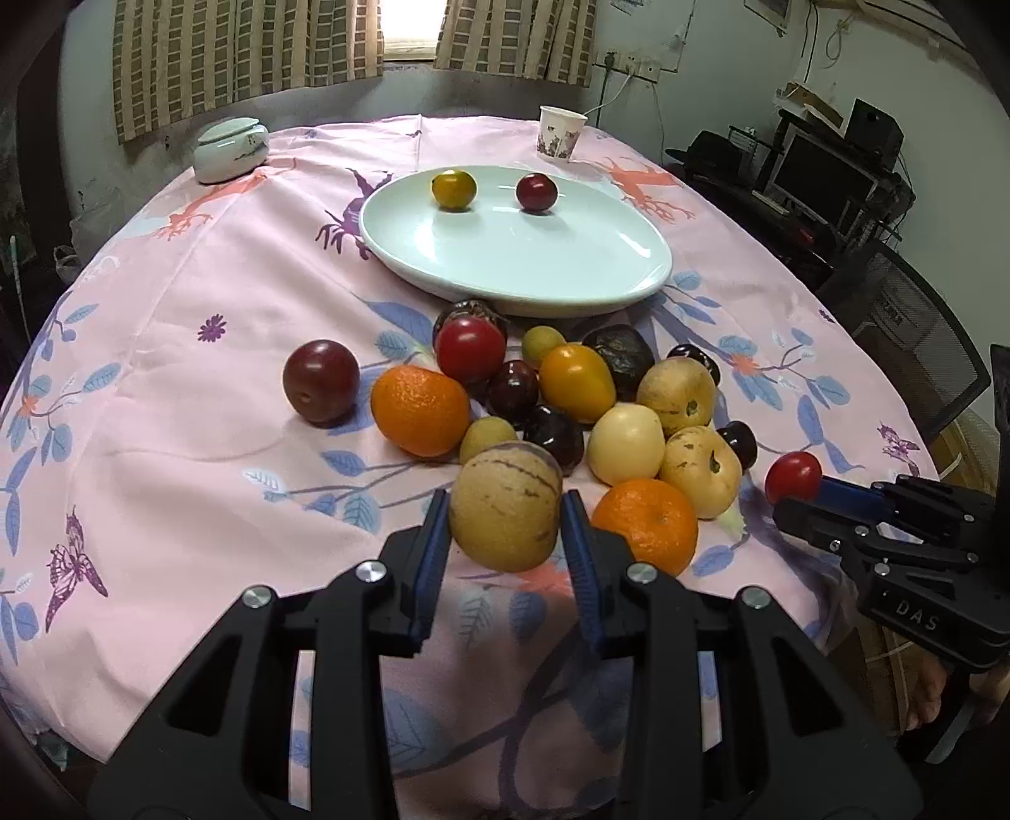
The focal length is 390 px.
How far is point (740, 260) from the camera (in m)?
0.365
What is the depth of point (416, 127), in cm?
55.2
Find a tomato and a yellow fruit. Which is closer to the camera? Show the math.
Tomato: pixel (468, 345), depth ≈ 17.5 cm
Yellow fruit: pixel (506, 494), depth ≈ 10.2 cm
Compare the depths: 10.2 < 17.5
Closer to the camera: yellow fruit
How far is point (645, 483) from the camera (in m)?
0.147
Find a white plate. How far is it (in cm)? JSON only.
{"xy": [591, 257], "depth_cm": 31.0}
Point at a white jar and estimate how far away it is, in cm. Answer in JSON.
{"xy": [233, 146], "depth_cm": 37.6}
